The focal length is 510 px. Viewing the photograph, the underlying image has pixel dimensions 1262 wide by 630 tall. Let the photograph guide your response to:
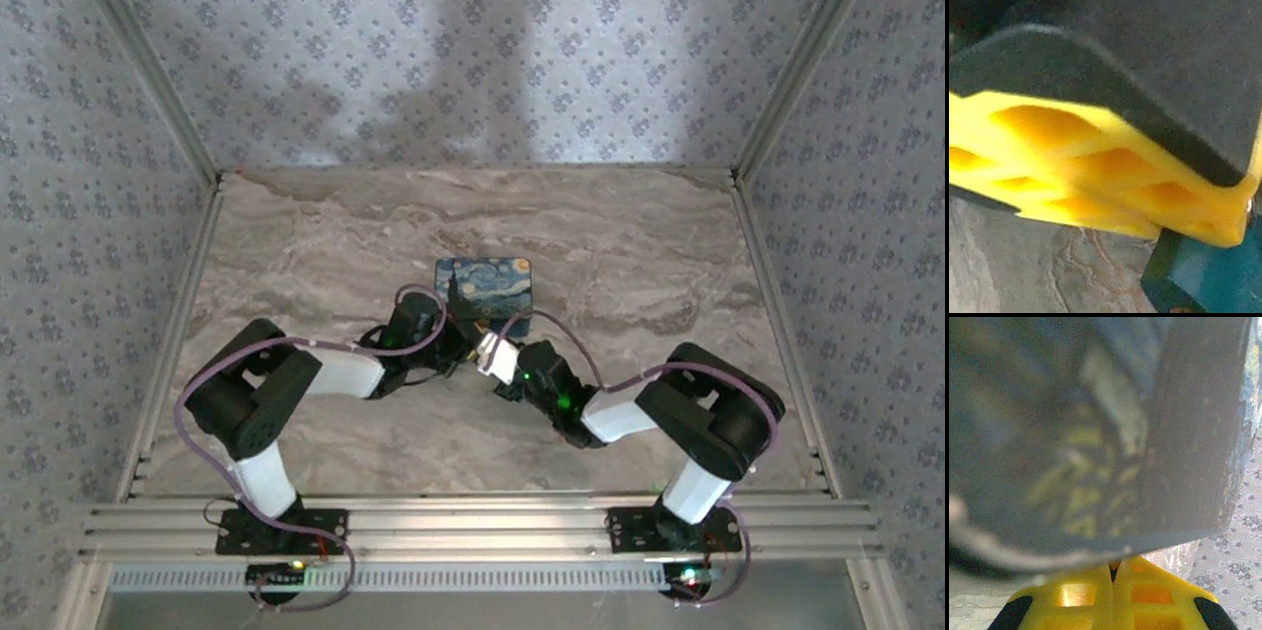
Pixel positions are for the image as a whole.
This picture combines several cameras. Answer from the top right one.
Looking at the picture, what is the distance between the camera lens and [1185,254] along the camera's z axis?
0.091 m

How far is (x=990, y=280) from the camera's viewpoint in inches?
5.08

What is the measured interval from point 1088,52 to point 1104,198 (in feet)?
0.132

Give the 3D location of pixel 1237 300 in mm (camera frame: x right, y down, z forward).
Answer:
(27, 29, 102)

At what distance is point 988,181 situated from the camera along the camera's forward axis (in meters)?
0.078

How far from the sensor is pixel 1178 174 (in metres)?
0.066

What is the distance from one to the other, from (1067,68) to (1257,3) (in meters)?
0.039

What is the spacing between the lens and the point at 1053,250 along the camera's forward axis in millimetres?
139

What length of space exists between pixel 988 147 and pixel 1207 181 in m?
0.028

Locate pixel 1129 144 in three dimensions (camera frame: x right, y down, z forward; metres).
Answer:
(0.003, -0.001, 0.060)

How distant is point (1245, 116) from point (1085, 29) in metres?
0.031

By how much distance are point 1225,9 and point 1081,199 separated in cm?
3.8

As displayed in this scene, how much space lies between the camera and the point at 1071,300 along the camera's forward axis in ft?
0.440

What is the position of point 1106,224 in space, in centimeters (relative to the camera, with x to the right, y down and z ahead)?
(0.0, 1.2, 9.3)

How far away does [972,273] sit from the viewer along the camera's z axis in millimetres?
128

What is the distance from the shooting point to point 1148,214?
0.083 meters

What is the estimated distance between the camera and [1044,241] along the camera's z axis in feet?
0.457
